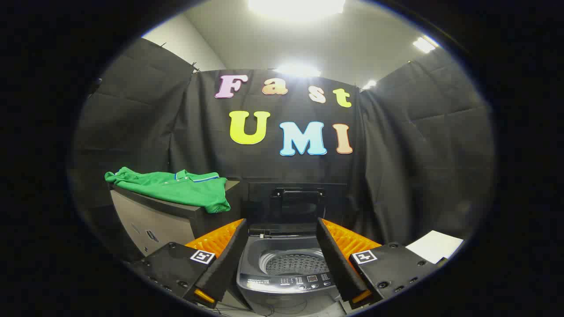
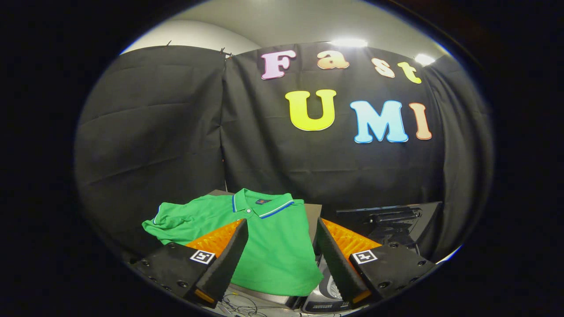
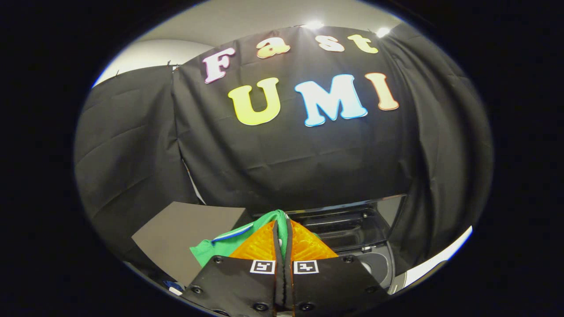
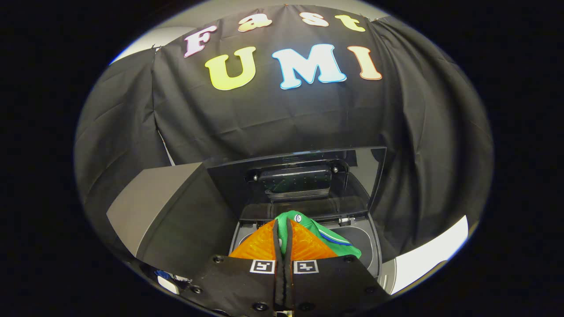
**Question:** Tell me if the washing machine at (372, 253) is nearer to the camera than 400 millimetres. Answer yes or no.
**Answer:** Yes

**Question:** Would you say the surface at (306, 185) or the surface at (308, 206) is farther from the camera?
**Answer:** The surface at (308, 206)

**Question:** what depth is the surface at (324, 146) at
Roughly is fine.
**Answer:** About 822 millimetres

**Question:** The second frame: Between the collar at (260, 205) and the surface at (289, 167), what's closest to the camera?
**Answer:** The collar at (260, 205)

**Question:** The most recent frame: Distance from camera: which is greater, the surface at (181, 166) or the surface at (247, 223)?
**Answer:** The surface at (247, 223)

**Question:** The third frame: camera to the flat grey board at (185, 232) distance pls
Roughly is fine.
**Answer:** About 260 millimetres

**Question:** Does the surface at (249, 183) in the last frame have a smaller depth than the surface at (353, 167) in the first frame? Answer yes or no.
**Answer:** Yes

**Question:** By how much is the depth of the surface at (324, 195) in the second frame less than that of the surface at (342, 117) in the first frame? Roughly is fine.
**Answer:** 293 millimetres

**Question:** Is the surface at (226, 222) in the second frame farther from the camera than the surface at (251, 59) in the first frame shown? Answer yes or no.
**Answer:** No

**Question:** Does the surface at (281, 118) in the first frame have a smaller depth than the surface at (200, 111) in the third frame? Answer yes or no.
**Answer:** No

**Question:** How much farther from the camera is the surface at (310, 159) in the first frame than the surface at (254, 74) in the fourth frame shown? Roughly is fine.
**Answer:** 451 millimetres

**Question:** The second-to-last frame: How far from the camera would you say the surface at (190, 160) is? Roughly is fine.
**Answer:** About 867 millimetres

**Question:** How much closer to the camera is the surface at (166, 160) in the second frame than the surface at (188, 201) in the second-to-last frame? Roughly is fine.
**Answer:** 274 millimetres

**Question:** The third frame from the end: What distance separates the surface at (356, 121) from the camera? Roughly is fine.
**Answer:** About 776 millimetres

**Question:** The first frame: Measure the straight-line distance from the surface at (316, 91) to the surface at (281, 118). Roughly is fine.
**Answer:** About 528 millimetres

